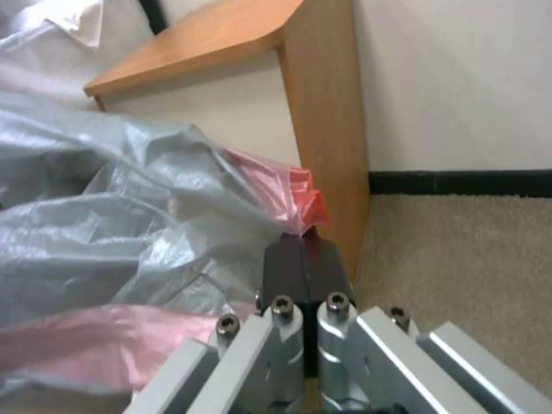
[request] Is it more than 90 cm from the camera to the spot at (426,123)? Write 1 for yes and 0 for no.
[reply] 0
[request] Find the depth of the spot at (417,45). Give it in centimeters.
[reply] Somewhere near 56.5 cm.
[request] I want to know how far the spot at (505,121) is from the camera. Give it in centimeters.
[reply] About 57.5 cm from the camera.
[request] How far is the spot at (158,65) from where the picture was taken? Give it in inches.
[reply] 15.6 in.
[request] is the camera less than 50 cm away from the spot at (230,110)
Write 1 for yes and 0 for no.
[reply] 1
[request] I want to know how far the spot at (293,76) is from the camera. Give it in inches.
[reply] Estimated at 13.3 in.
